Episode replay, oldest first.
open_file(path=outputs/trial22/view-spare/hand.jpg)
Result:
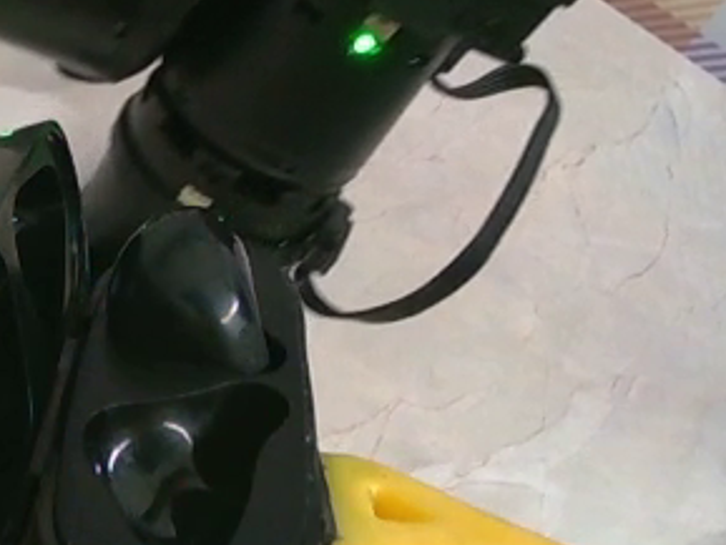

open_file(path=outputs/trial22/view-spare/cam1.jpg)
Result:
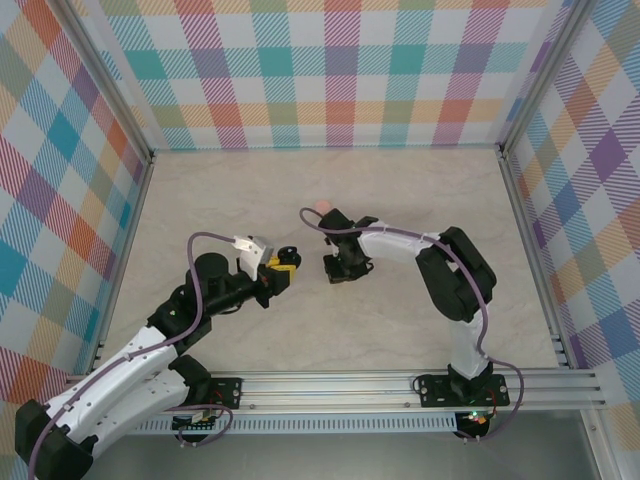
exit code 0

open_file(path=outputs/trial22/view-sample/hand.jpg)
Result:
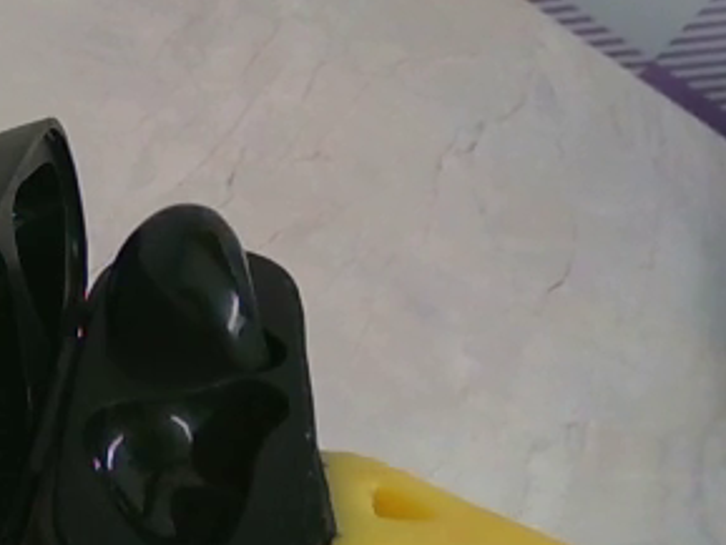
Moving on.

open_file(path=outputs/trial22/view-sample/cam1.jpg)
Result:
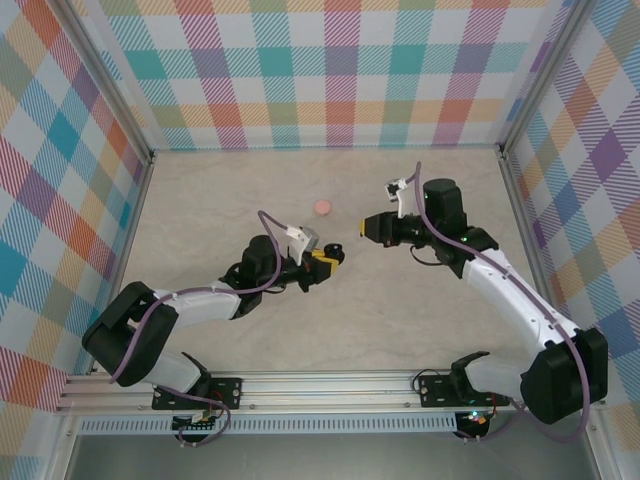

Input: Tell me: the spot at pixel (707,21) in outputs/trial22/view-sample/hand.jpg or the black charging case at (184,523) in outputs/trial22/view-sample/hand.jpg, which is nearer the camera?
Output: the black charging case at (184,523) in outputs/trial22/view-sample/hand.jpg
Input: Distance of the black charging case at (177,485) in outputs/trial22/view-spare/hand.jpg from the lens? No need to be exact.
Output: 7 cm
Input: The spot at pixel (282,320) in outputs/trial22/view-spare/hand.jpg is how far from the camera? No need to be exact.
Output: 9 cm
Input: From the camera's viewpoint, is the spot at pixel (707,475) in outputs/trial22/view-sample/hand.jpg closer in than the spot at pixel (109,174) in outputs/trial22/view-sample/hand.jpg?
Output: nope
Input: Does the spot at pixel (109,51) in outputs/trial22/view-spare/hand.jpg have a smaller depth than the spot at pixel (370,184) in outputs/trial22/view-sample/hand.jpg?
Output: yep
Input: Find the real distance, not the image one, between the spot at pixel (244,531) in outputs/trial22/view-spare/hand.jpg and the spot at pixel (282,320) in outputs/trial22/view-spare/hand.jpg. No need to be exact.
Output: 3 cm
